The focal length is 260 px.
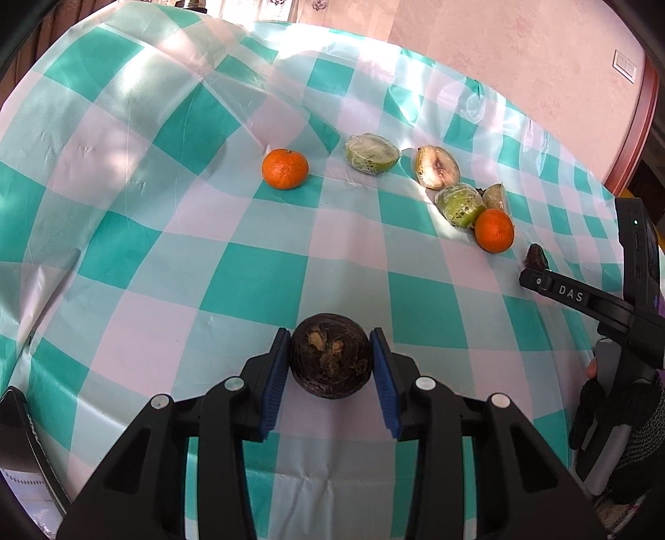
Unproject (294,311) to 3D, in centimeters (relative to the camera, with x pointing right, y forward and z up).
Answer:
(-2.1, 14.3, -2.2)

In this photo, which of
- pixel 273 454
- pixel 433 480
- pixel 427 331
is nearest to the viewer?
pixel 433 480

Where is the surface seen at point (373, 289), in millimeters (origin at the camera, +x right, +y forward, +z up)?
(28, 166, -10)

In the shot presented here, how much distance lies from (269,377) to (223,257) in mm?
101

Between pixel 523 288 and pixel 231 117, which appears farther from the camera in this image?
pixel 523 288

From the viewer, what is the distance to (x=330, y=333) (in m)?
0.107

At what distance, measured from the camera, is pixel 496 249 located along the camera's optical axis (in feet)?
0.708

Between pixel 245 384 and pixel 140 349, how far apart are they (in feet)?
0.264

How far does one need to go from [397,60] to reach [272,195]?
297 millimetres

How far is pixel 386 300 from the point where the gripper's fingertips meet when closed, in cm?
5.1

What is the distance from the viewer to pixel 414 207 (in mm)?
248

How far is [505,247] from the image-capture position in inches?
8.32

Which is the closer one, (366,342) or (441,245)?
(366,342)

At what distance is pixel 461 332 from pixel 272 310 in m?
0.125

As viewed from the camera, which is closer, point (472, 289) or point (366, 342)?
point (366, 342)

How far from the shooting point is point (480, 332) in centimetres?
16.0

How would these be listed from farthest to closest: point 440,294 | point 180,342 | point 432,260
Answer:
1. point 432,260
2. point 440,294
3. point 180,342

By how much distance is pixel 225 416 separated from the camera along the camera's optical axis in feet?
0.200

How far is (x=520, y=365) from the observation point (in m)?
0.145

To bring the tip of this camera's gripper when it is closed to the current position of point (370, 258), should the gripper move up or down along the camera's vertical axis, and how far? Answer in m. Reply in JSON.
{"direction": "up", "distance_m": 0.046}

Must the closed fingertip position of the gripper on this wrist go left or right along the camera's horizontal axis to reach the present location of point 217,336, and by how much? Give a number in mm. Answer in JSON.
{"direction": "left", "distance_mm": 60}

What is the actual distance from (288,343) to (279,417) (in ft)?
0.119

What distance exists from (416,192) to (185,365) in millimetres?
276

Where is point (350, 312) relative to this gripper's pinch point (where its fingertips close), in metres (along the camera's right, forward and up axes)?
(0.012, 0.020, 0.012)

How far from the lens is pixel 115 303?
116mm

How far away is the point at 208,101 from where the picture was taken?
0.465ft

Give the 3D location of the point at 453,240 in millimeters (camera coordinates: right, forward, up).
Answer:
(117, 226, 31)
